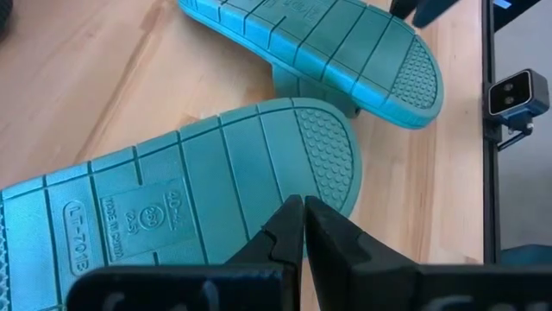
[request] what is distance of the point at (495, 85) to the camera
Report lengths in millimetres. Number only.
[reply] 326
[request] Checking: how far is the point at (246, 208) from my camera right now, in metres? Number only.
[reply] 0.159
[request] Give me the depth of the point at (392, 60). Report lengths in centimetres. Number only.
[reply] 21.2
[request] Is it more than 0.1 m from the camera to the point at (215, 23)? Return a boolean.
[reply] True
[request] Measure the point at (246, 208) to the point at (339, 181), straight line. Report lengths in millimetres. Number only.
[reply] 62
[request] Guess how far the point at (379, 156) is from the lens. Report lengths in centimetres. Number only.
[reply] 27.4
